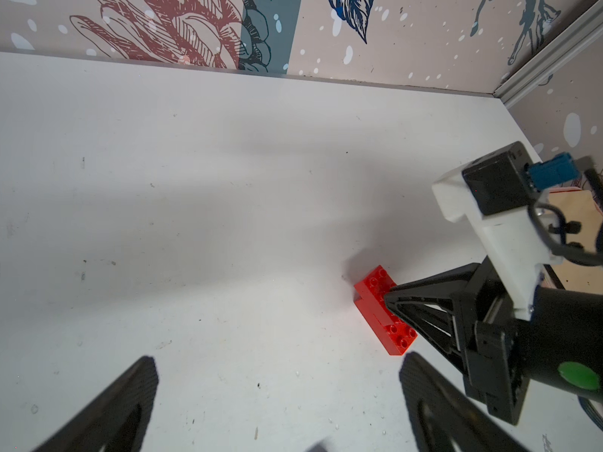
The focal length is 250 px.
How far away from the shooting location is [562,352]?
16.1 centimetres

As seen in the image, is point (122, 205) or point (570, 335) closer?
point (570, 335)

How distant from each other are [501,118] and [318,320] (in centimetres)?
62.1

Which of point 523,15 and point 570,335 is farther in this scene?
point 523,15

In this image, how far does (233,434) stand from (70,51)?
1.561 feet

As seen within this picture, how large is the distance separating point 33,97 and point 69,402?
29.8 cm

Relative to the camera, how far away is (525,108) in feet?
2.172

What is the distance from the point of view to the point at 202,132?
0.314 meters

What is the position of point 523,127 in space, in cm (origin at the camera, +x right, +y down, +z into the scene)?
(53.4, -22.4, 67.0)

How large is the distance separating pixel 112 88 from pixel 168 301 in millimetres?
261

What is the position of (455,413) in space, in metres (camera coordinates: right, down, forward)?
(0.040, 0.046, 0.073)

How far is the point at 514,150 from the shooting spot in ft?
0.491

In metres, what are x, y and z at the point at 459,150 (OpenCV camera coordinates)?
(0.287, -0.131, 0.497)

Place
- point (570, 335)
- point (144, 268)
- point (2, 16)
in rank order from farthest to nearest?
1. point (2, 16)
2. point (144, 268)
3. point (570, 335)

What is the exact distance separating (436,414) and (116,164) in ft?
1.060

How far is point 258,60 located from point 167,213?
0.301 metres

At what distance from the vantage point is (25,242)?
20.3 cm

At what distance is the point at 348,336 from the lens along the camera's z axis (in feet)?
0.920

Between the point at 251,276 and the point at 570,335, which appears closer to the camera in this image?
the point at 570,335

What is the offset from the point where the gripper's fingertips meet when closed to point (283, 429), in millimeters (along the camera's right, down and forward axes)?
(-7, 119, 130)

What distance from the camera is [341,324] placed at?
283 mm

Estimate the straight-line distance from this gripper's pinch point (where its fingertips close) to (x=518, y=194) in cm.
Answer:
15.1

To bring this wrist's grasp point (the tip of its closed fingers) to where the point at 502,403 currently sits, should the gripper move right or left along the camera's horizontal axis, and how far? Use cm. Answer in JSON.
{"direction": "right", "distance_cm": 13.2}

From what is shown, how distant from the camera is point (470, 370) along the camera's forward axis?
0.616ft

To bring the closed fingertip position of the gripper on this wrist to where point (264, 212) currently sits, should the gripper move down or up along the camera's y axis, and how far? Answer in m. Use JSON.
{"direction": "up", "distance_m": 0.064}

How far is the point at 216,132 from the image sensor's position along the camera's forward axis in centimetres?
32.2

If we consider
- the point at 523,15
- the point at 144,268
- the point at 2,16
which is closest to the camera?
the point at 144,268
